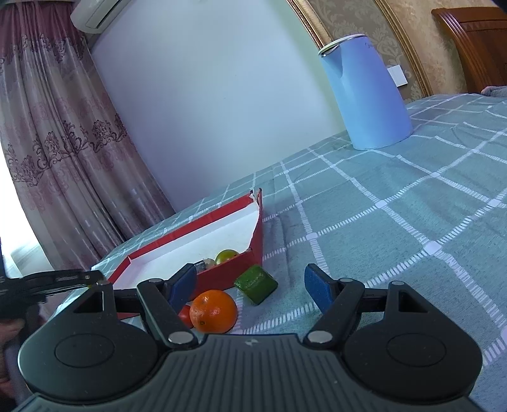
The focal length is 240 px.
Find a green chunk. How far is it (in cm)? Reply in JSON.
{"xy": [256, 282], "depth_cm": 20.2}
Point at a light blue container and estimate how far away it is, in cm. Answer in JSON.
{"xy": [368, 98], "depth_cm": 37.4}
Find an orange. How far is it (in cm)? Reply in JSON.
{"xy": [214, 311], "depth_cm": 18.6}
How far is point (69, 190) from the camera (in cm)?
89.0
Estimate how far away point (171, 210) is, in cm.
151.6
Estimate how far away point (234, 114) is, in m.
1.14
